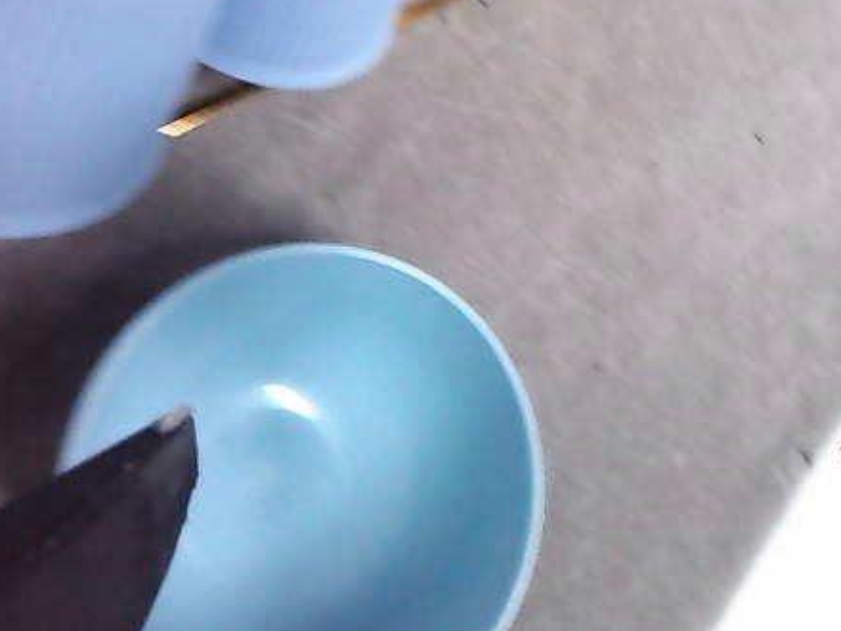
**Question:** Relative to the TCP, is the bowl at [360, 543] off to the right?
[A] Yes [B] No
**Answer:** [B] No

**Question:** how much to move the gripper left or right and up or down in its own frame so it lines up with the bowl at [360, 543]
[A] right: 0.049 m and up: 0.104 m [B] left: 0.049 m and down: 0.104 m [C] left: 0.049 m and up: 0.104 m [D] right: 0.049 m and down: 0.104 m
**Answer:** [B] left: 0.049 m and down: 0.104 m

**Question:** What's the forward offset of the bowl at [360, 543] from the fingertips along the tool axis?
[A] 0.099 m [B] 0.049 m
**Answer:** [A] 0.099 m

